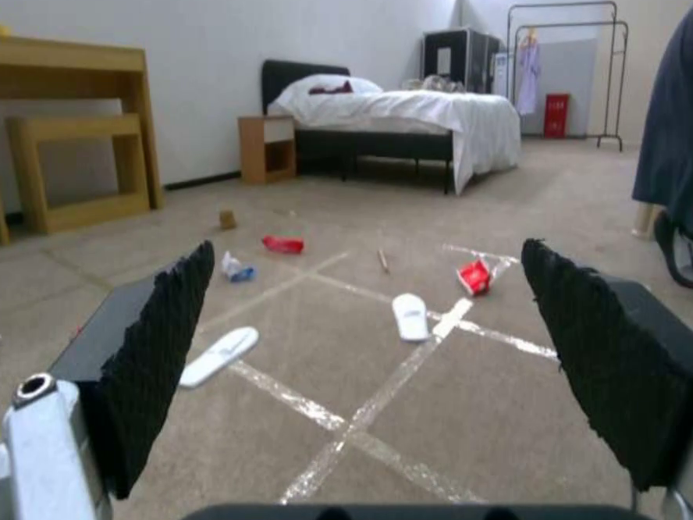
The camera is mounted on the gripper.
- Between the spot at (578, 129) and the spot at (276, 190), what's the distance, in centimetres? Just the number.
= 533.7
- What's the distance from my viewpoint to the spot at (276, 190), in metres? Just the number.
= 3.029
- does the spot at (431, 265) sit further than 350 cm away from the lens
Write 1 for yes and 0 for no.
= 0
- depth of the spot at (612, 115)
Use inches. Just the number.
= 217.8
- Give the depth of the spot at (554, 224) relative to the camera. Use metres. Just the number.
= 2.097
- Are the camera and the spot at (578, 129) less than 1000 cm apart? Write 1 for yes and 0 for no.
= 1
